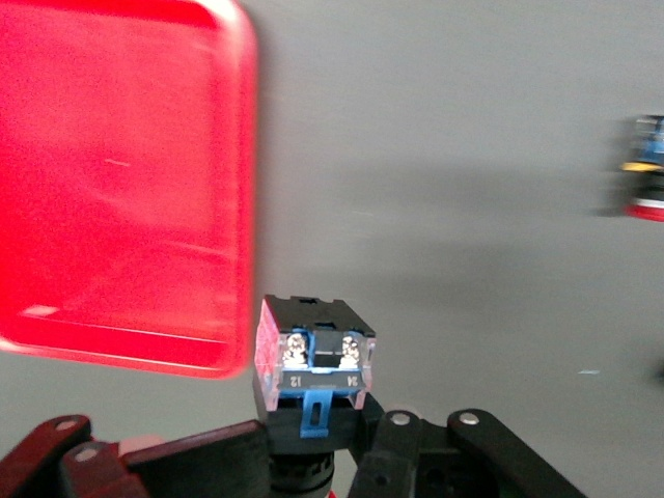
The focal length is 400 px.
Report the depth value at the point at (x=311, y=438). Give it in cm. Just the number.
11.3

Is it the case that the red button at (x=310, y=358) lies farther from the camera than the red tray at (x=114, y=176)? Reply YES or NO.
NO.

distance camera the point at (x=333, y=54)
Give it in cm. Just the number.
29.0

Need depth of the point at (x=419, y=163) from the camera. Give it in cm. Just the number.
31.9

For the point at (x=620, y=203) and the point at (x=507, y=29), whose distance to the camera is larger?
point at (x=620, y=203)

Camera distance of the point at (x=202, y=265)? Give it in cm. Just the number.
36.7

